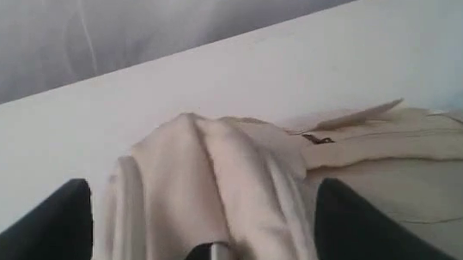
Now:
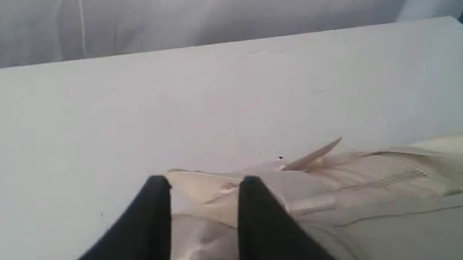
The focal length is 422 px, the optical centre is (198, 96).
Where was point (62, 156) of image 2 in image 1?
[84, 172]
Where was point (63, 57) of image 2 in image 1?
[78, 80]
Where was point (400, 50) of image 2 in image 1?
[416, 11]
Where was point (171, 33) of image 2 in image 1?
[178, 38]
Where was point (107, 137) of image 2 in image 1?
[126, 148]
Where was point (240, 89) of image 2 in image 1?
[252, 80]
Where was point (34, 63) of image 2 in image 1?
[52, 90]
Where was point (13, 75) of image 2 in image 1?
[31, 104]
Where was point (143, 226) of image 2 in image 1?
on the gripper
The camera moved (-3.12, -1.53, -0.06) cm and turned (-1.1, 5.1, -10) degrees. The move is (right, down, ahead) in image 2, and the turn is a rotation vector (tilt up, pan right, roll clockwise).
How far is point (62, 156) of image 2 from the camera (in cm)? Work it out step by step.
In image 1: (84, 172)
Lens distortion: small
Corrected for the turn = (84, 172) rotated by (1.1, -5.1, 10) degrees = (32, 141)
Parallax in x = 32 − 62 = -30 px
Pixels from centre = 32 − 198 = -166 px
Depth = (focal length × move right − pixels from centre × move ahead) ÷ parallax = (422 × (-3.12) − (-166) × (-0.06)) ÷ (-30) = (-1316.64 − 9.96) ÷ (-30) = -1326.6 ÷ (-30) = 44.2 cm
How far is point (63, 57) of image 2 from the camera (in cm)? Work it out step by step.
In image 1: (78, 80)
Lens distortion: small
Corrected for the turn = (78, 80) rotated by (1.1, -5.1, 10) degrees = (42, 47)
Parallax in x = 42 − 63 = -21 px
Pixels from centre = 42 − 198 = -156 px
Depth = (focal length × move right − pixels from centre × move ahead) ÷ parallax = (422 × (-3.12) − (-156) × (-0.06)) ÷ (-21) = (-1316.64 − 9.36) ÷ (-21) = -1326 ÷ (-21) = 63.1 cm
